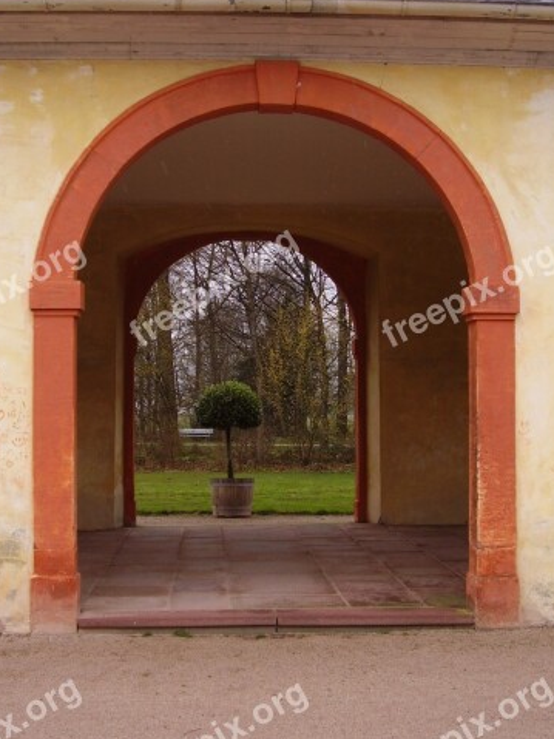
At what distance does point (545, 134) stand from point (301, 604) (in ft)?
11.5

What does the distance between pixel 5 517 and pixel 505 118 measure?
4.11m

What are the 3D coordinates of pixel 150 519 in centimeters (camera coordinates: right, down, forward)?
(-167, 197, 1327)

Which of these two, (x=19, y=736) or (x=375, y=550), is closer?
(x=19, y=736)

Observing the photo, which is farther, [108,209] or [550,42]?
[108,209]

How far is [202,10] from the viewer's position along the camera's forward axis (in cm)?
604

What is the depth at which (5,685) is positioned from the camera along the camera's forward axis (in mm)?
5248

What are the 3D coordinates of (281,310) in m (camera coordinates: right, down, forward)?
(0.10, -1.26, 21.58)

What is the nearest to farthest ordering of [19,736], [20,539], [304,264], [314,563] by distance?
[19,736], [20,539], [314,563], [304,264]

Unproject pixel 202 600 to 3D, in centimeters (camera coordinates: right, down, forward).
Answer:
(-50, 156, 684)

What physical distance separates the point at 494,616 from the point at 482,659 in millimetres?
655

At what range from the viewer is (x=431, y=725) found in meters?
4.66

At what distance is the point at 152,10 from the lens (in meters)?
6.04

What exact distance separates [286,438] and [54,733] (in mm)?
17673

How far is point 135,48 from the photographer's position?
20.9ft

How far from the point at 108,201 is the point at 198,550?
385cm

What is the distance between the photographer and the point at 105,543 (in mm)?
9707

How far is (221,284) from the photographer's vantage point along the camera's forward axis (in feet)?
80.4

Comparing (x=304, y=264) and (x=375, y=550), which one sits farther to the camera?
(x=304, y=264)

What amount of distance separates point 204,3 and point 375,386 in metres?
6.15

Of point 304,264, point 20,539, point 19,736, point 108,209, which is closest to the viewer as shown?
point 19,736

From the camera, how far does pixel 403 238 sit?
11079 mm

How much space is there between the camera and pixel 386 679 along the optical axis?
539cm
